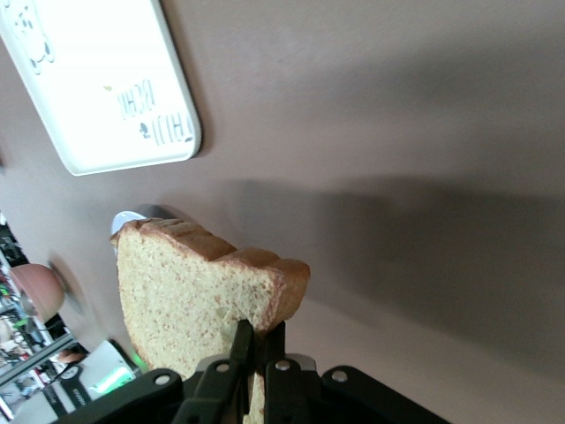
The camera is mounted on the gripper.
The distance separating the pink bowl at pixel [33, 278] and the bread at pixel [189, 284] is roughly 1096 mm.
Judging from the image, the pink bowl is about 170 mm long.
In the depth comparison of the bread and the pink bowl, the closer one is the bread.
